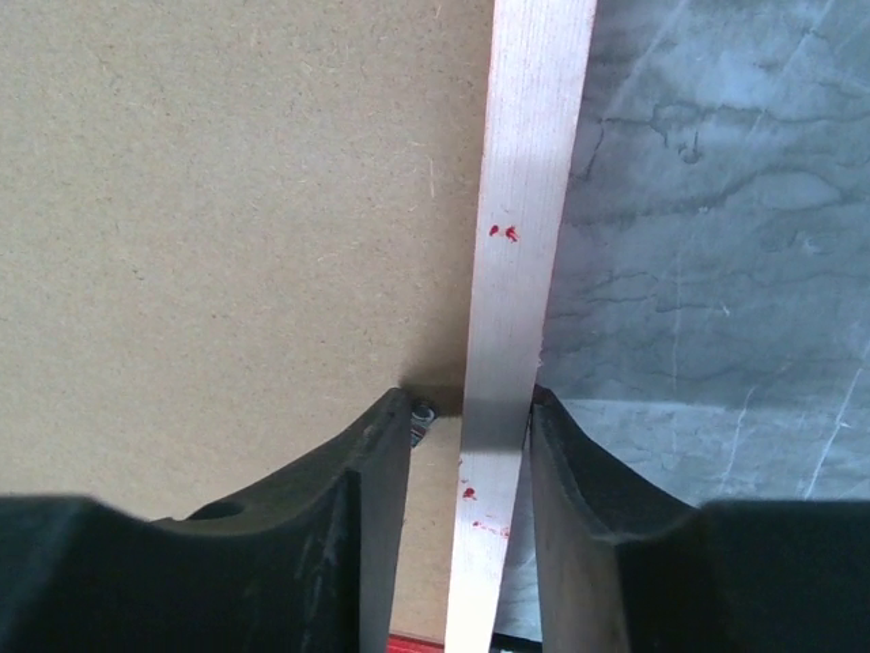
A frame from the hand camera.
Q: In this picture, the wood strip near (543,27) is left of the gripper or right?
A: Should be right.
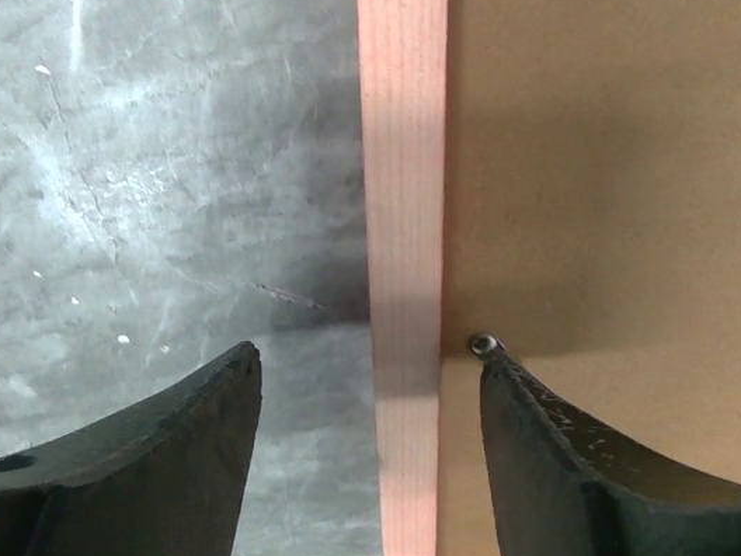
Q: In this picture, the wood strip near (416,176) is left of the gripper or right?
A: Should be right.
